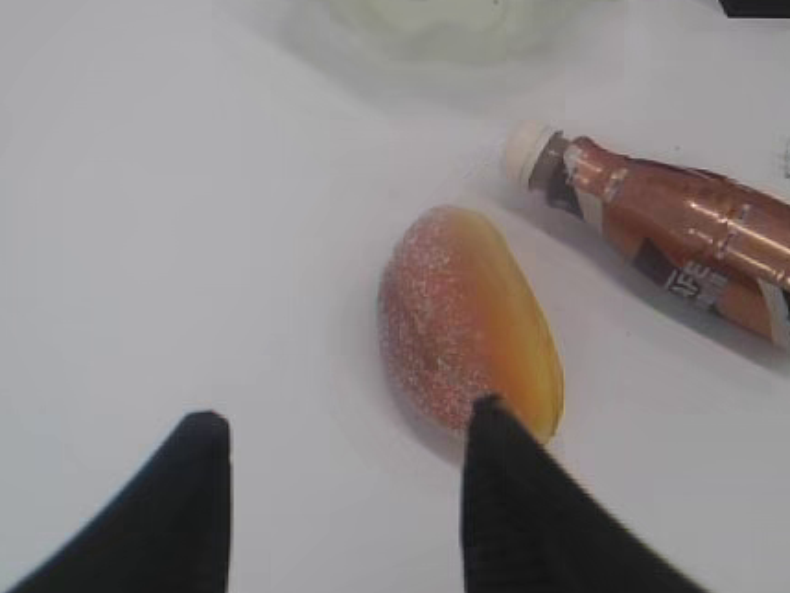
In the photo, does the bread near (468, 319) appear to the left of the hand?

nope

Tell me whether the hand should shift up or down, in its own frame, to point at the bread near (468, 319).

down

